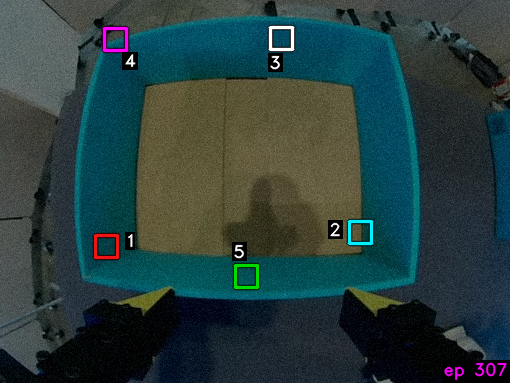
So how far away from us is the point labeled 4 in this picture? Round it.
1.21 m

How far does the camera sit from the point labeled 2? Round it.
0.34 m

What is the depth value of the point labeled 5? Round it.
0.24 m

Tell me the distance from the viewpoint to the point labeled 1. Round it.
0.25 m

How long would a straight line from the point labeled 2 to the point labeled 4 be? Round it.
1.89 m

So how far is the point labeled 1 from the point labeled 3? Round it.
0.35 m

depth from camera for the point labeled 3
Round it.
0.25 m

